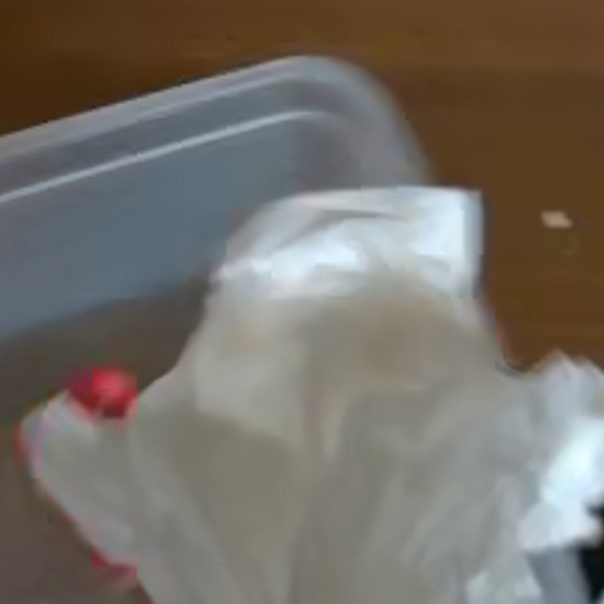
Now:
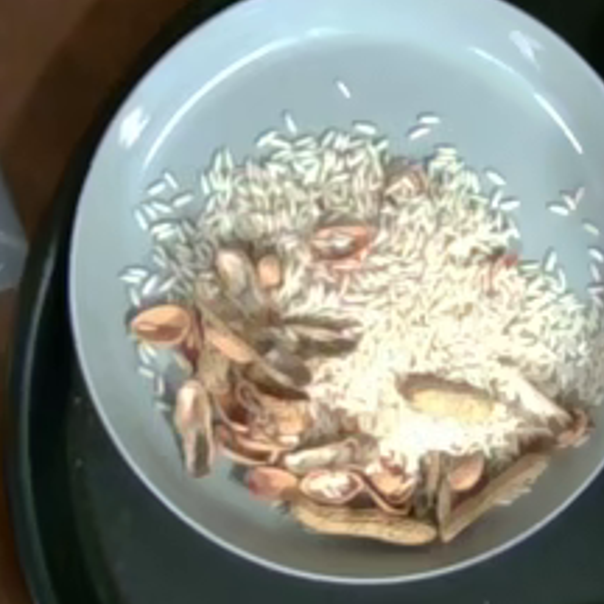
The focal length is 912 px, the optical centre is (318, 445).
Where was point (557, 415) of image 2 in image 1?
out of view
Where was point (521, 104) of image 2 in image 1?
out of view
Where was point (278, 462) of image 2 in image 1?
out of view
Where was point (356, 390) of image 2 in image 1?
out of view
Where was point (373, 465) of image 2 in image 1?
out of view
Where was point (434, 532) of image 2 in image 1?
out of view
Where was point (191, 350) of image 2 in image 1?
out of view
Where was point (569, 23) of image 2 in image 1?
out of view
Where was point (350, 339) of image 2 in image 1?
out of view
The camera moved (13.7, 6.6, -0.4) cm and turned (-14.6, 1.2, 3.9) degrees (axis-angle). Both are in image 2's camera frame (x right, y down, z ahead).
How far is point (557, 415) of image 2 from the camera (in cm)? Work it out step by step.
Match in image 1: out of view, so can't triangulate
Estimated depth: about 30.2 cm
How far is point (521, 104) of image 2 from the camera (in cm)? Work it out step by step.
Match in image 1: out of view, so can't triangulate
Estimated depth: about 29.0 cm
